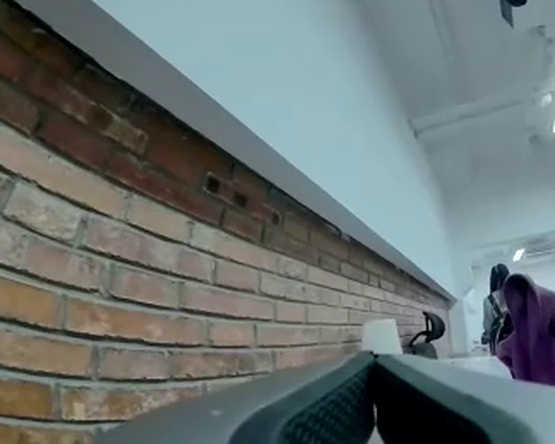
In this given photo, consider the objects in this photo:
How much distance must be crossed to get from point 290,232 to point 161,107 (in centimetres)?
43.7

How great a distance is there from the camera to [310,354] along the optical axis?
2.225 ft

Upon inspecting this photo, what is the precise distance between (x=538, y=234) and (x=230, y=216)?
11.889ft

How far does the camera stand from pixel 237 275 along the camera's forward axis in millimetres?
576

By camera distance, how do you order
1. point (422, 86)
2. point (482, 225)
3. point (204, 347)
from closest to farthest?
1. point (204, 347)
2. point (422, 86)
3. point (482, 225)

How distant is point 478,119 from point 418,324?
190.2 cm

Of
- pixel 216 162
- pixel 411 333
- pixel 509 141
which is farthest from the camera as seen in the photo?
pixel 509 141

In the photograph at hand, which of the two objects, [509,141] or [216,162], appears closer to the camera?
[216,162]

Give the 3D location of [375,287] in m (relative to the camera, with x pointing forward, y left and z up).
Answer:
(1.095, -0.435, -0.302)

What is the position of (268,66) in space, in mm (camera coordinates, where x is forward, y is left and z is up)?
(561, 39, 355)

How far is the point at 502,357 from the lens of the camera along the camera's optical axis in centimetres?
18.2

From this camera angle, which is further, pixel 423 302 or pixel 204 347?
pixel 423 302

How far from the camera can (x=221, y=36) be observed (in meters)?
0.460

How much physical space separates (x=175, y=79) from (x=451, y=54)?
2.271 metres

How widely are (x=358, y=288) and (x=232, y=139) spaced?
741 mm

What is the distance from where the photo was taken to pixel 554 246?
9.166ft

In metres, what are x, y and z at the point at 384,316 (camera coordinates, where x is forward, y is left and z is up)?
(1.098, -0.482, -0.453)

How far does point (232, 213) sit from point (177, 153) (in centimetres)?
17.1

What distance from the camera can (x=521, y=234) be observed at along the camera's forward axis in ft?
7.497

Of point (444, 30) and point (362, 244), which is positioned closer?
point (362, 244)

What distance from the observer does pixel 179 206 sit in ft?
1.678

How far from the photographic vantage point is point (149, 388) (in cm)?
38.3

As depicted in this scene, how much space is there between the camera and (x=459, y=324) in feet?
8.246
